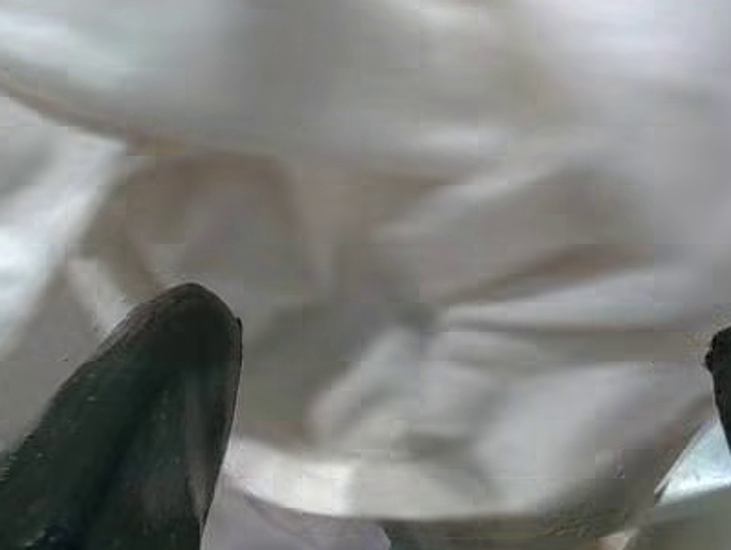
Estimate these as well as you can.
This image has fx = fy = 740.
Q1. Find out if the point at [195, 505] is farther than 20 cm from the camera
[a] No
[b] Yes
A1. [a] No

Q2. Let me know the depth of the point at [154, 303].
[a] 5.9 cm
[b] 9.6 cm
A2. [b] 9.6 cm

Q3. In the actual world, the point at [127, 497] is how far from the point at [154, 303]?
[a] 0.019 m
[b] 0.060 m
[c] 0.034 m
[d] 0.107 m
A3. [c] 0.034 m

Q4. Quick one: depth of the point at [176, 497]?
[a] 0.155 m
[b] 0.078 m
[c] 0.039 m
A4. [b] 0.078 m

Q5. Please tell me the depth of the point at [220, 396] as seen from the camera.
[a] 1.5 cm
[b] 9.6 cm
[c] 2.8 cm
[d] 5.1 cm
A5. [b] 9.6 cm

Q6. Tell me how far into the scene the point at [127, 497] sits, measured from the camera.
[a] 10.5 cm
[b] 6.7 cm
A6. [b] 6.7 cm

